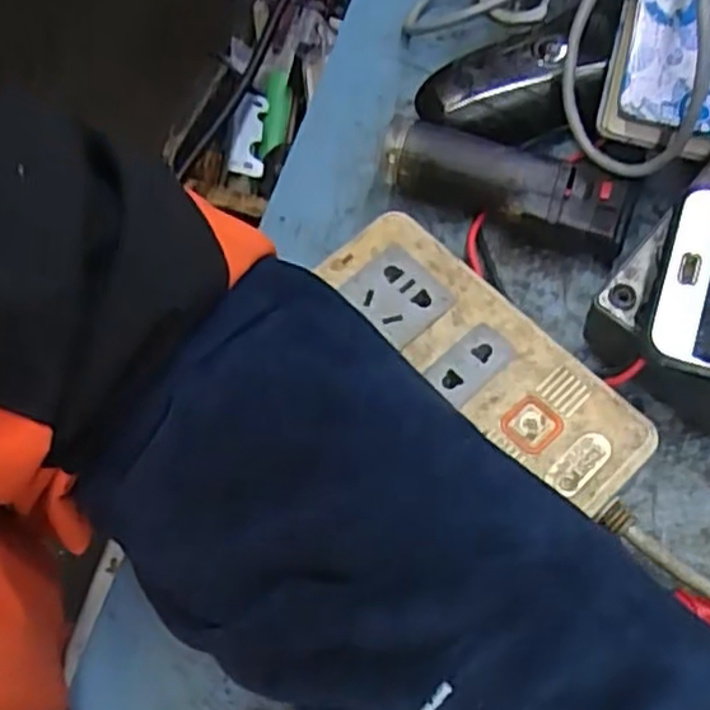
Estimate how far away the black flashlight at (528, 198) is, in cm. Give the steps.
Edge pixels: (388, 151), (627, 226)
Actual size ≈ 11.2 cm
Size in pixels = sqrt((627 - 388)^2 + (226 - 151)^2) = 250 px
Focal length ≈ 810 px
Distance from the camera = focal length * actual size / size in pixels = 810 * 11.2 / 250 = 36.3 cm
